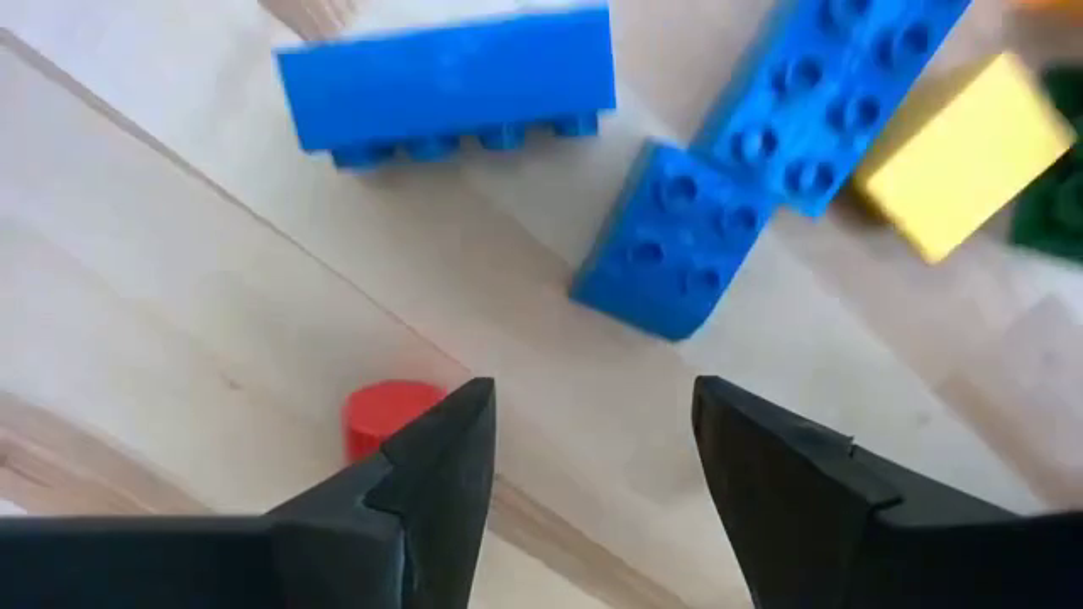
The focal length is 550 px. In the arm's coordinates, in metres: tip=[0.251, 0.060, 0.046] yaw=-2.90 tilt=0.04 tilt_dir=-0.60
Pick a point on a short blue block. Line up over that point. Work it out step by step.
Short blue block: pixel (667, 254)
Spot straight below the gripper: (593, 310)
Error right in the image ≈ 0.017 m
Error up in the image ≈ 0.023 m
Image right, in the arm's axes = (cos(yaw), sin(yaw)) = (cos(-2.90), sin(-2.90)) = (-0.971, -0.239)
Image up, in the arm's axes = (-sin(yaw), cos(yaw)) = (0.239, -0.971)
Move = error right × image right + error up × image up = 0.017 × (-0.971, -0.239) + 0.023 × (0.239, -0.971) = (-0.011, -0.026) m
New position = tip + move = (0.251, 0.060) + (-0.011, -0.026) = (0.240, 0.034) m
Distance to move = √((-0.011)² + (-0.026)²) = 0.028 m
Lined up before the move (within 0.02 m)? 0.028 ≥ 0.02, so no
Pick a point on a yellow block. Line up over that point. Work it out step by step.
Yellow block: pixel (956, 153)
Spot straight below the gripper: (593, 310)
Error right in the image ≈ 0.083 m
Error up in the image ≈ 0.047 m
Image right, in the arm's axes = (cos(yaw), sin(yaw)) = (cos(-2.90), sin(-2.90)) = (-0.971, -0.239)
Image up, in the arm's axes = (-sin(yaw), cos(yaw)) = (0.239, -0.971)
Move = error right × image right + error up × image up = 0.083 × (-0.971, -0.239) + 0.047 × (0.239, -0.971) = (-0.069, -0.065) m
New position = tip + move = (0.251, 0.060) + (-0.069, -0.065) = (0.182, -0.005) m
Distance to move = √((-0.069)² + (-0.065)²) = 0.095 m
Lined up before the move (within 0.02 m)? 0.095 ≥ 0.02, so no
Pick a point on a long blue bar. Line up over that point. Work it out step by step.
Long blue bar: pixel (444, 85)
Spot straight below the gripper: (593, 310)
Error right in the image ≈ -0.033 m
Error up in the image ≈ 0.060 m
Image right, in the arm's axes = (cos(yaw), sin(yaw)) = (cos(-2.90), sin(-2.90)) = (-0.971, -0.239)
Image up, in the arm's axes = (-sin(yaw), cos(yaw)) = (0.239, -0.971)
Move = error right × image right + error up × image up = -0.033 × (-0.971, -0.239) + 0.060 × (0.239, -0.971) = (0.046, -0.050) m
New position = tip + move = (0.251, 0.060) + (0.046, -0.050) = (0.297, 0.010) m
Distance to move = √(0.046² + (-0.050)²) = 0.068 m
Lined up before the move (within 0.02 m)? 0.068 ≥ 0.02, so no
